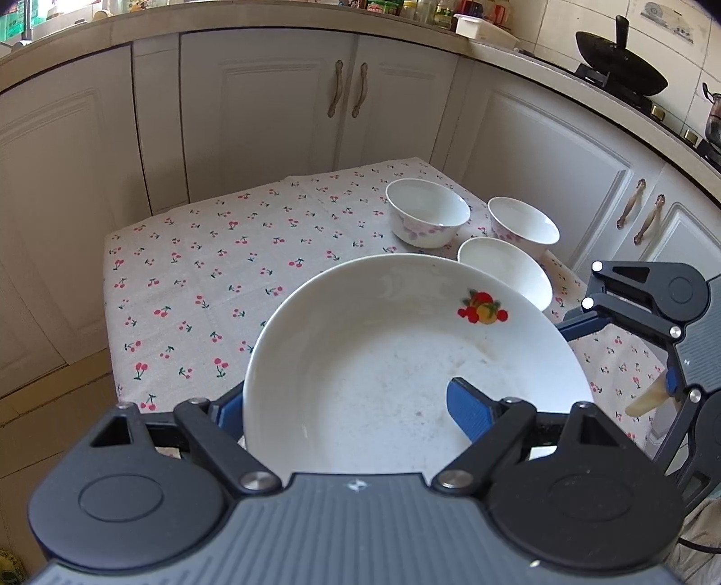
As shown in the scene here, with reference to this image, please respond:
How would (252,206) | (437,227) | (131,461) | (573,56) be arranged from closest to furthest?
(131,461) → (437,227) → (252,206) → (573,56)

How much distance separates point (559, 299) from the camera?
0.39 metres

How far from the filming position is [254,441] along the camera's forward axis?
11.2 cm

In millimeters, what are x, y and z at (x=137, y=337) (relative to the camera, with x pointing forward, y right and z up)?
(263, -205, -34)

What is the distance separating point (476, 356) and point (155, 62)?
0.64 meters

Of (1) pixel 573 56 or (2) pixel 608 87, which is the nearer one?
(2) pixel 608 87

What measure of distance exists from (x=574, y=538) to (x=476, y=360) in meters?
0.15

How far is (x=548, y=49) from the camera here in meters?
0.86

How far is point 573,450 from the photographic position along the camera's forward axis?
60 mm

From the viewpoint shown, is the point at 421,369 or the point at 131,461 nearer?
the point at 131,461

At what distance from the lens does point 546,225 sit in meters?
0.42

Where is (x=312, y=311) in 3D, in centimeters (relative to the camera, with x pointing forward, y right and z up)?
(15.8, -2.1, -0.5)

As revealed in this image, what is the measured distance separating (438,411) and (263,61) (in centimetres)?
66.5

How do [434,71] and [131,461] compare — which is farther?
[434,71]

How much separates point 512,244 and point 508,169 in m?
0.57

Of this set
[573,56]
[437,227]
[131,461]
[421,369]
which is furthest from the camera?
[573,56]

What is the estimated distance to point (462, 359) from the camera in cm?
18.5

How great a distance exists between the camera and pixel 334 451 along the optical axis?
14.2 centimetres

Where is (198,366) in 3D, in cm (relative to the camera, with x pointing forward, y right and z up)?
(25.8, -13.5, -5.5)

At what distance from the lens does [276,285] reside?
33.3 cm

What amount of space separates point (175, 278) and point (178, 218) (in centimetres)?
11.4

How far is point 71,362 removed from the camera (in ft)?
2.08

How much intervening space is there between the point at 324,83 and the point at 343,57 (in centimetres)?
7.7
